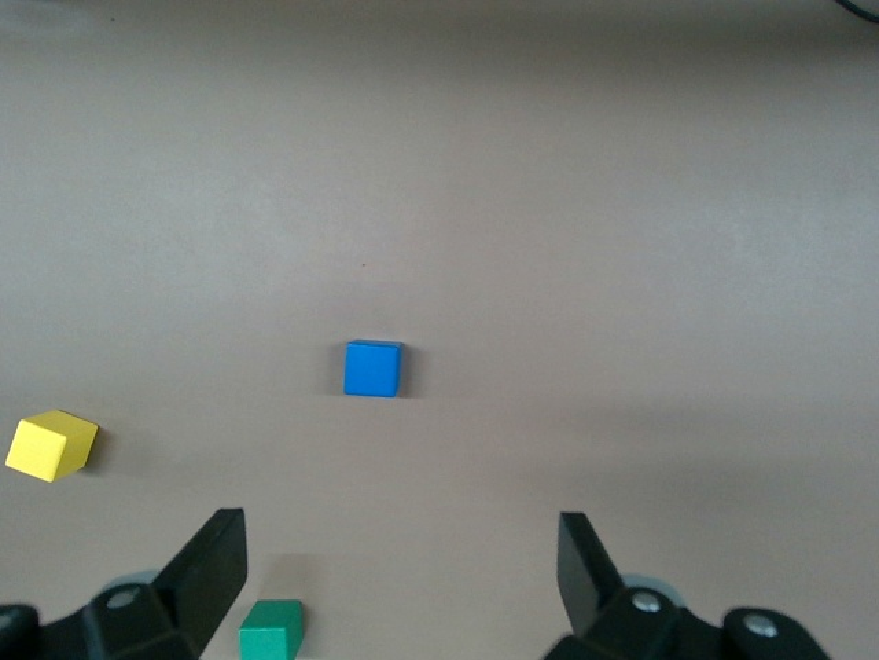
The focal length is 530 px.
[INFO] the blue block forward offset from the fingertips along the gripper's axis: 34 centimeters
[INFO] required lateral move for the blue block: left
